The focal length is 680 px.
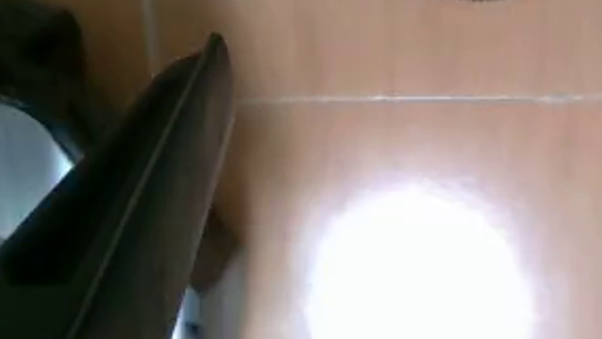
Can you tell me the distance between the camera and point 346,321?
753 millimetres

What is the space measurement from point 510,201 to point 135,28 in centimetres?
40.2

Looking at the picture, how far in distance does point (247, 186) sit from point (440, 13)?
0.260 metres

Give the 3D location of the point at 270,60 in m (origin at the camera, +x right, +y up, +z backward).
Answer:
(-0.026, 0.106, -0.674)

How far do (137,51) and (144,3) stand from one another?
0.155 ft

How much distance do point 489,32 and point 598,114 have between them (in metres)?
0.136

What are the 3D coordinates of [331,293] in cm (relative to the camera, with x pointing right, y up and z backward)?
(3.7, -12.9, -74.5)

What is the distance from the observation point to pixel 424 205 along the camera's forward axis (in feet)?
2.279

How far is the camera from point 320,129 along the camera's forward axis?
2.257ft

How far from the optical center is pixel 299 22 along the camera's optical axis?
65.6cm

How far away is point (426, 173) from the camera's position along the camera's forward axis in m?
0.683

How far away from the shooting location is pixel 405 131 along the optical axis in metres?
0.673

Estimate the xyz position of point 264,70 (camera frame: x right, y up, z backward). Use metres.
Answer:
(-0.032, 0.096, -0.679)

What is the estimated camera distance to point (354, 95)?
670 mm

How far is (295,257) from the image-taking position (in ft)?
2.422

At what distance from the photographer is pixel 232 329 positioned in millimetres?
782

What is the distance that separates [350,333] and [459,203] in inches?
7.39
